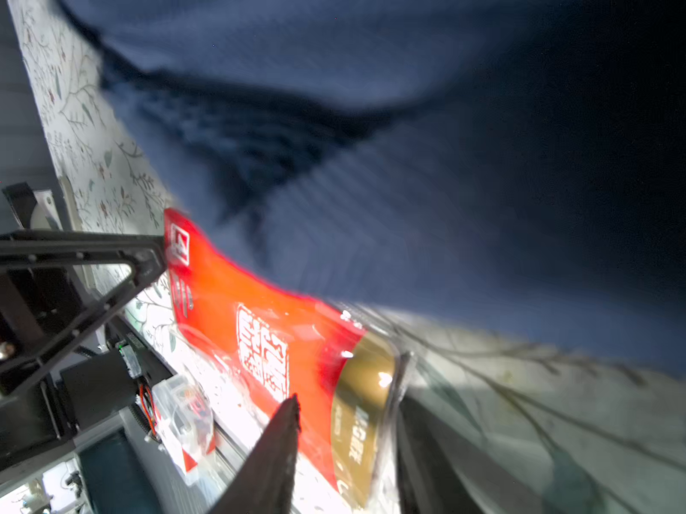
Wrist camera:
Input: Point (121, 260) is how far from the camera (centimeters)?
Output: ~14.3 centimetres.
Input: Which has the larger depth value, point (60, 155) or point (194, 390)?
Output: Point (60, 155).
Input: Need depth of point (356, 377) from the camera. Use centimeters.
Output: ~9.5 centimetres.
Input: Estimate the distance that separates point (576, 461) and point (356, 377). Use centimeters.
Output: ~5.7 centimetres.
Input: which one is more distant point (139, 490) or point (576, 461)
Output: Point (139, 490).
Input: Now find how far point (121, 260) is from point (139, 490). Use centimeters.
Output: ~58.9 centimetres.
